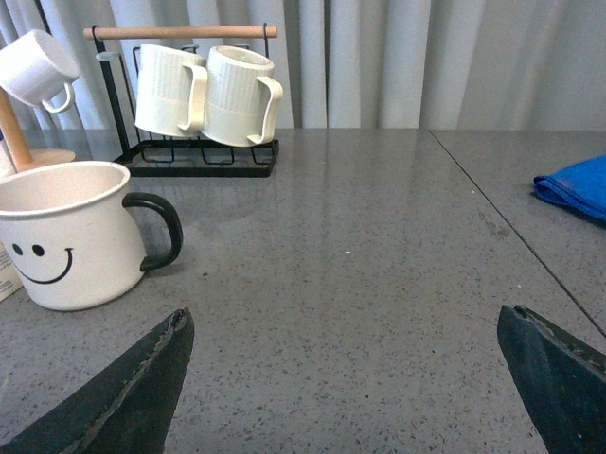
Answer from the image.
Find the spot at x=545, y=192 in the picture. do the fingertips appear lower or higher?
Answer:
lower
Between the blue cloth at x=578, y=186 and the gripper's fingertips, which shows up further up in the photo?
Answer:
the blue cloth at x=578, y=186
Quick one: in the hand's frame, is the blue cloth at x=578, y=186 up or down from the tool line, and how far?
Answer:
down by 9.4 cm
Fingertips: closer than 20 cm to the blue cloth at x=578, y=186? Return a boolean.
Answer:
false
